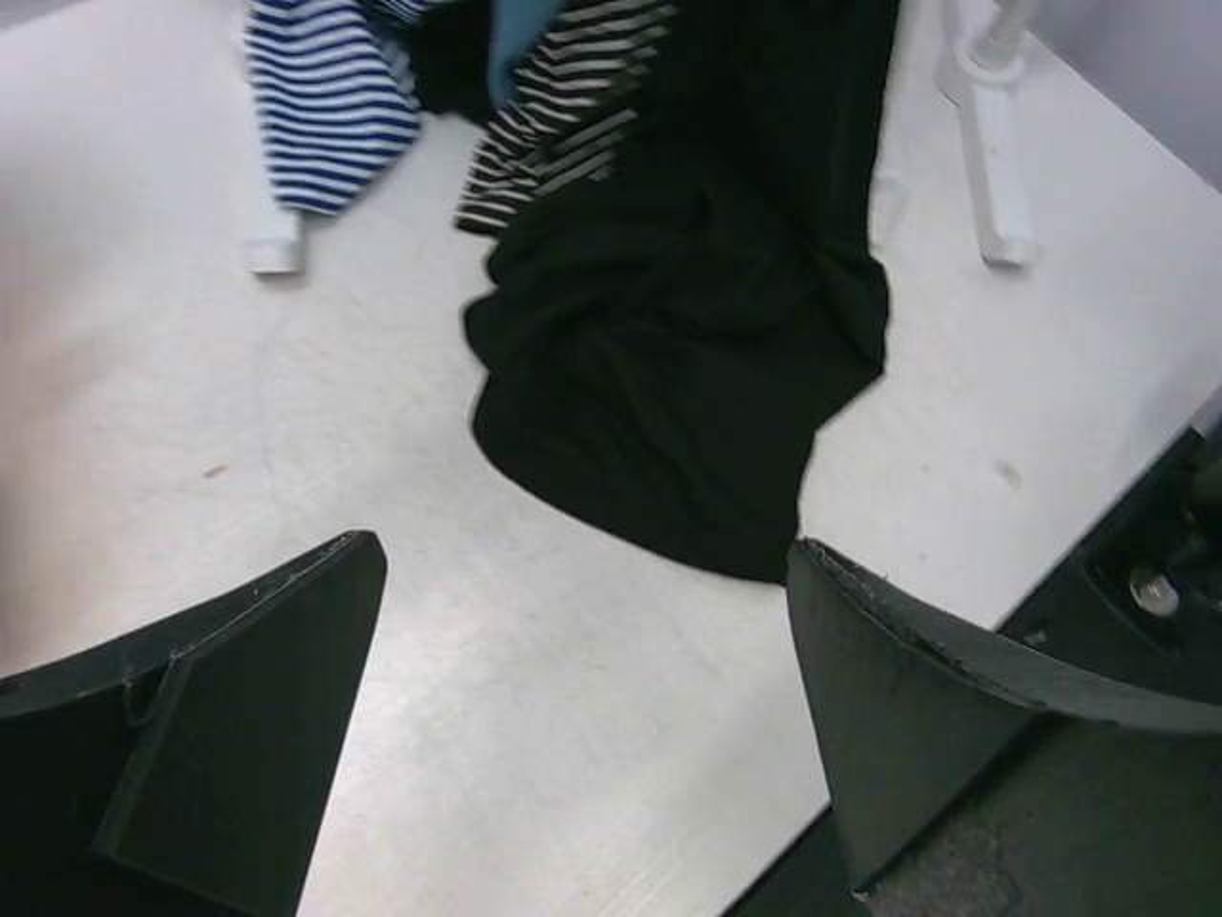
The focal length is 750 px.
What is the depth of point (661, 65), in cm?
44.1
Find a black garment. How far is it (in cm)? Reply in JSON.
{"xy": [684, 314], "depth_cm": 43.1}
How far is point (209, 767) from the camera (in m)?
0.087
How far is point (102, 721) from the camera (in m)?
0.069
